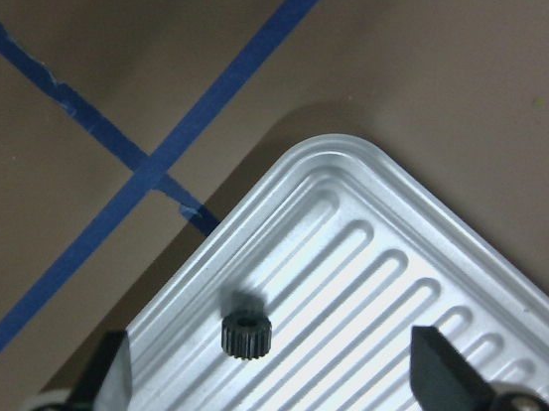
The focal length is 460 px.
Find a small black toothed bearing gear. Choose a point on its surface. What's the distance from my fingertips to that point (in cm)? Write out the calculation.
Where the fingertips would meet: at (267, 339), depth ≈ 16.0 cm
Small black toothed bearing gear: at (245, 327), depth ≈ 19.7 cm
Ahead = object depth - fingertip depth = 19.7 - 16.0 = 3.7 cm
Right of the fingertips ≈ -0.7 cm
Down from the fingertips ≈ 0.8 cm
Total distance = √(ahead² + right² + down²) = √(3.7² + (-0.7)² + 0.8²) = 3.8 cm
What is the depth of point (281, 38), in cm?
18.3
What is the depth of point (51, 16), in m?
0.186
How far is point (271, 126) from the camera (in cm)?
19.1
